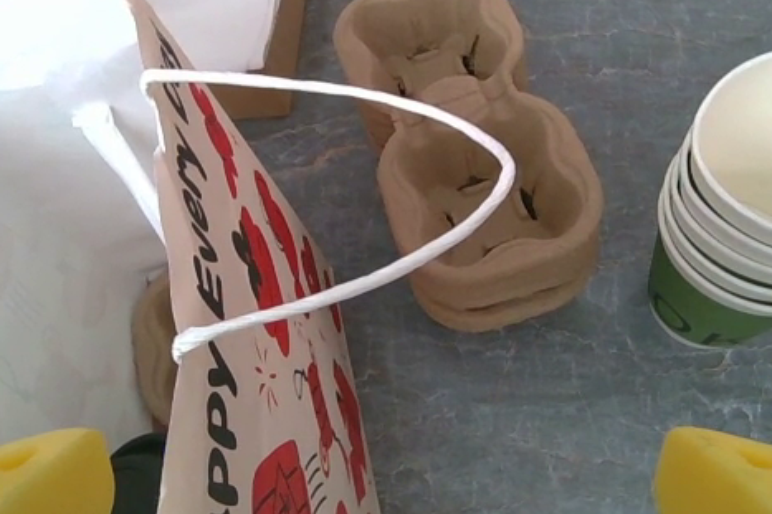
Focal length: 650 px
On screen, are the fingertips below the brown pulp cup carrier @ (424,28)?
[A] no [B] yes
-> B
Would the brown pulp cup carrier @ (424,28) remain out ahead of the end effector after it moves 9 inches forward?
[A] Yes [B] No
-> A
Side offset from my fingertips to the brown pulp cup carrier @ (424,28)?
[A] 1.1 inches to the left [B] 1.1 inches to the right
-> B
